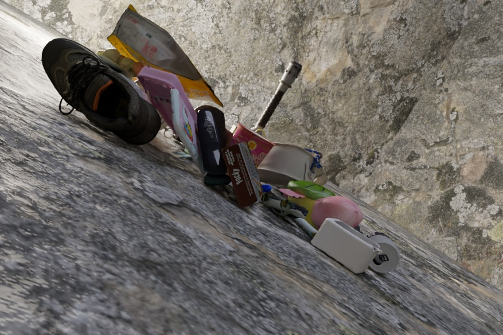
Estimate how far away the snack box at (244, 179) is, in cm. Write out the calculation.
Edge pixels: (232, 144), (252, 204)
Actual size ≈ 11.3 cm
Apparent size = √((252 - 232)² + (204 - 144)²) = 63 px
Focal length ≈ 530 px
Depth = focal length × actual size / apparent size = 530 × 11.3 / 63 = 95.1 cm
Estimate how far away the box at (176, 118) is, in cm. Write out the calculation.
Edge pixels: (146, 66), (204, 172)
Actual size ≈ 21.1 cm
Apparent size = √((204 - 146)² + (172 - 66)²) = 121 px
Depth = focal length × actual size / apparent size = 530 × 21.1 / 121 = 92.4 cm
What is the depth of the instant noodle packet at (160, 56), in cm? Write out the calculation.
Edge pixels: (115, 26), (222, 104)
Actual size ≈ 25.6 cm
Apparent size = √((222 - 115)² + (104 - 26)²) = 132 px
Depth = focal length × actual size / apparent size = 530 × 25.6 / 132 = 102.8 cm
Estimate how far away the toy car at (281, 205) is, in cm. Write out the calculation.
Edge pixels: (261, 198), (306, 216)
Actual size ≈ 9.2 cm
Apparent size = √((306 - 261)² + (216 - 198)²) = 48 px
Depth = focal length × actual size / apparent size = 530 × 9.2 / 48 = 101.6 cm
